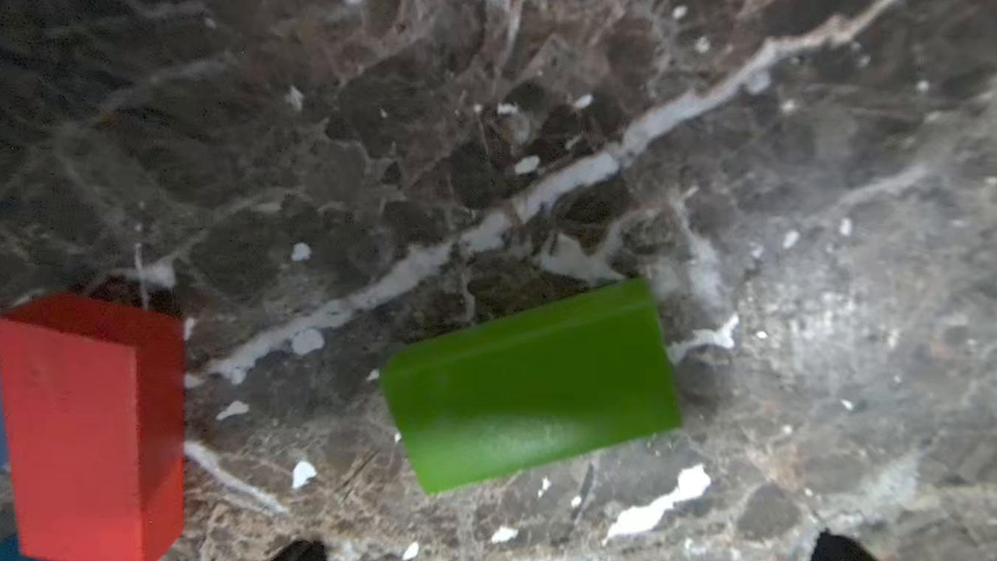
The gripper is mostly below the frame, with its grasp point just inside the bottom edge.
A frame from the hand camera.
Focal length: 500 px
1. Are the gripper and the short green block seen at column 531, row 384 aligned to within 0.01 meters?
No
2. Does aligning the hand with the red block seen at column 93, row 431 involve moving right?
No
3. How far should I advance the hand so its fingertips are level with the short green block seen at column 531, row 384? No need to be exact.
Depth-wise, along the approach, the short green block seen at column 531, row 384 lies in front of the fingers by 0.02 meters.
